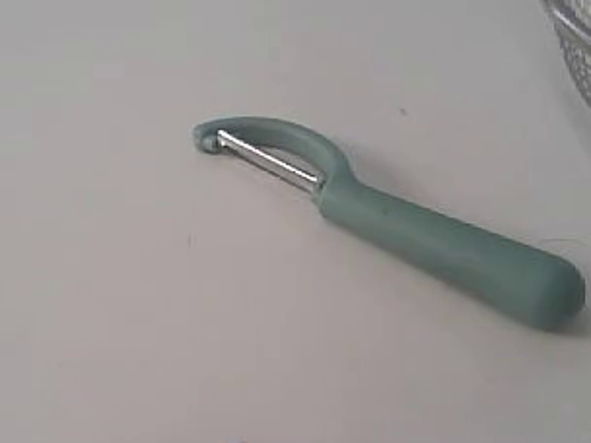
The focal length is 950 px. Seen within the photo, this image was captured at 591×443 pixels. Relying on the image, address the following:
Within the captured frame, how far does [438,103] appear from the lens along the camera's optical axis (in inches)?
16.88

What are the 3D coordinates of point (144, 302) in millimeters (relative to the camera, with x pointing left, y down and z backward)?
(51, 27, -319)

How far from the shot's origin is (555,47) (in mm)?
476

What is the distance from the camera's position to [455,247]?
0.324 metres

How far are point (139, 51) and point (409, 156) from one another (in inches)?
5.58

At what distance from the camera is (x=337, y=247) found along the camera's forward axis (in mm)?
349

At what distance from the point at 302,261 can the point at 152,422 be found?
0.090 meters

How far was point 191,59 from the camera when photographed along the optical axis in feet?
1.463

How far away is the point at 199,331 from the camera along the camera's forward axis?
0.310 m

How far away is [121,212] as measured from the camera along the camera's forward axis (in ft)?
1.167

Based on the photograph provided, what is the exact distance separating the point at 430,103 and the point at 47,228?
0.587ft

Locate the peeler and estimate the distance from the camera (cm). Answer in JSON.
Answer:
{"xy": [383, 220], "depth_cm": 33.8}

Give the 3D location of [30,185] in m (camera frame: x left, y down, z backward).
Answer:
(0.103, -0.014, -0.365)

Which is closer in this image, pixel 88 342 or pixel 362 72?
pixel 88 342

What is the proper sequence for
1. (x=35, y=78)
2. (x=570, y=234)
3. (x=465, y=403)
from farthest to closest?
(x=35, y=78) → (x=570, y=234) → (x=465, y=403)

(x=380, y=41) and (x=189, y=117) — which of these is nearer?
(x=189, y=117)

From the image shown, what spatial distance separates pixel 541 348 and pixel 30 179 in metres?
0.198

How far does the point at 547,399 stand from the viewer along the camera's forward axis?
29.8cm
